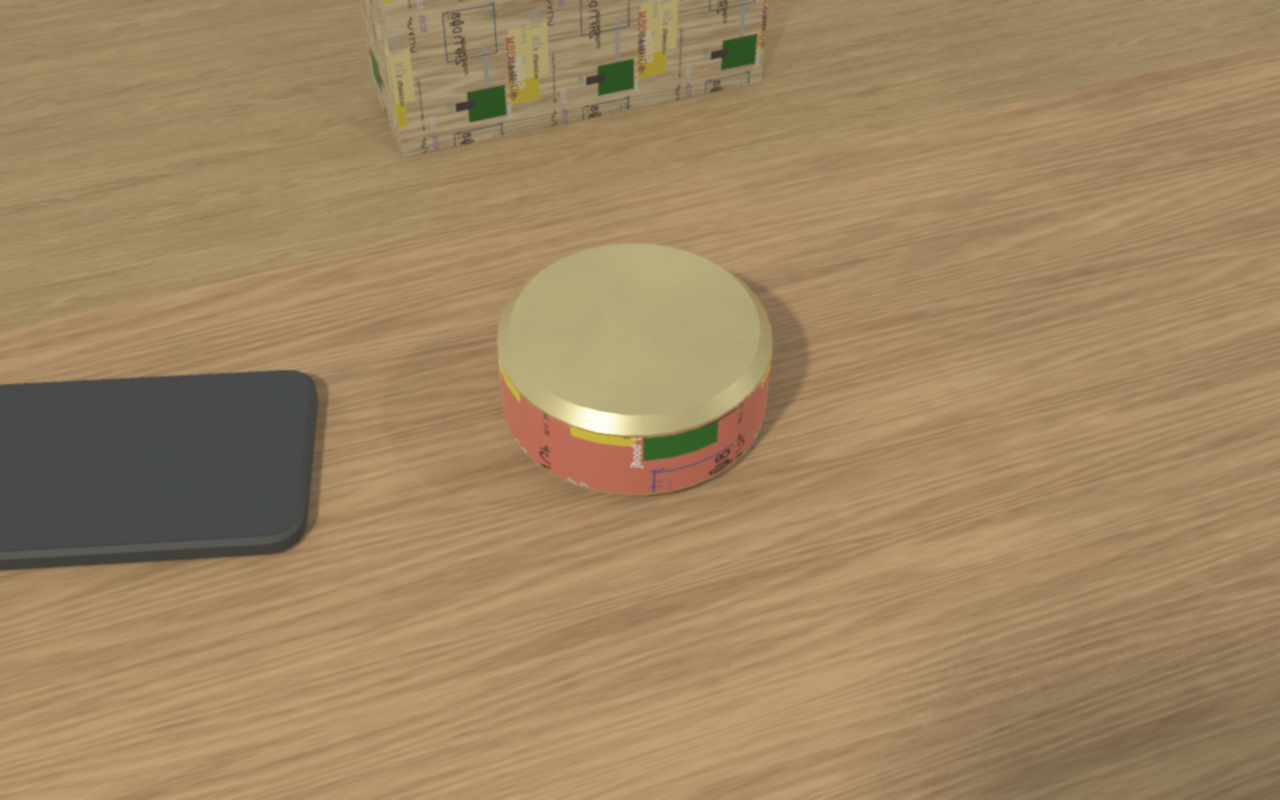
Depth comparison between point x=709, y=167 and the can near x=634, y=368: which is farther? point x=709, y=167
Estimate depth: point x=67, y=376. [mm] Digits only. 480
Need depth of point x=650, y=304 from the camera. [mm] Digits only. 455
Between point x=964, y=51 and point x=319, y=402, what's closest to the camera? point x=319, y=402
Work out how far point x=31, y=526 is from the camera's viewpoint. [mm] Digits only. 426
From where this photo was taken, how far away is point x=407, y=582, in mm? Digits only. 424
